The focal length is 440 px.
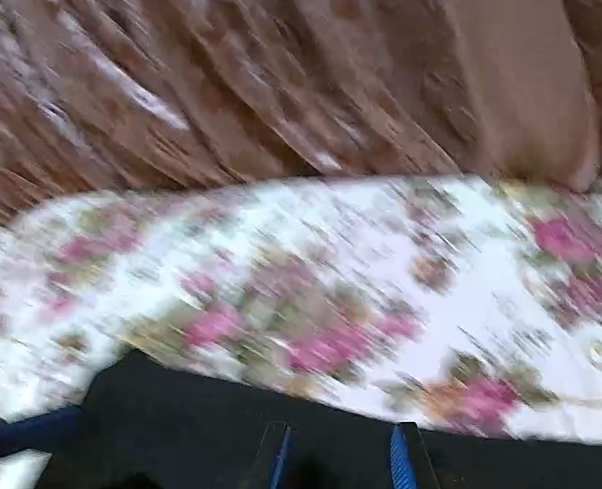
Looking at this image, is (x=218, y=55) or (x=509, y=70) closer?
(x=509, y=70)

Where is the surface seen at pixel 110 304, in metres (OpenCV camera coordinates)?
(-0.200, 0.057, 0.428)

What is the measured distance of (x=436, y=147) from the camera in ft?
1.44

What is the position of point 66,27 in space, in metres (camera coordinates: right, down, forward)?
(-0.294, -0.282, 0.446)

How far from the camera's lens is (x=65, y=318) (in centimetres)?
44.6

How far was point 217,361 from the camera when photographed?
312 millimetres

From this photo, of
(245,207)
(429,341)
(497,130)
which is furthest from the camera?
(245,207)

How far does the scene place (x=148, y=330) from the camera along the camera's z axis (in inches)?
14.42

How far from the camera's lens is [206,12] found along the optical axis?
1.400 ft

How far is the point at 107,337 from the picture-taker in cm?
37.7

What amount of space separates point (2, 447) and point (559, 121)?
0.45 metres

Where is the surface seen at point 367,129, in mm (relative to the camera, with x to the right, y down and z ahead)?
(73, -133, 487)

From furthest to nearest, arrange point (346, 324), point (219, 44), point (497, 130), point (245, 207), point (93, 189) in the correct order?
point (93, 189) → point (245, 207) → point (219, 44) → point (497, 130) → point (346, 324)

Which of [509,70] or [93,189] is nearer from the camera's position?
[509,70]

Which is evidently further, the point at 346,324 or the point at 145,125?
the point at 145,125

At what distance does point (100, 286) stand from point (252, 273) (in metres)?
0.21

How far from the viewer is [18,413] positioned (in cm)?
33.5

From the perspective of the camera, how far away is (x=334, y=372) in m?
0.28

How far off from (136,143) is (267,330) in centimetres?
38.8

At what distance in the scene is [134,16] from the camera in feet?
1.44

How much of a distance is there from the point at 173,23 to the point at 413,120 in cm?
28.4

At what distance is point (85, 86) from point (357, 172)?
0.38 meters

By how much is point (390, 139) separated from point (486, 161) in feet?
0.35
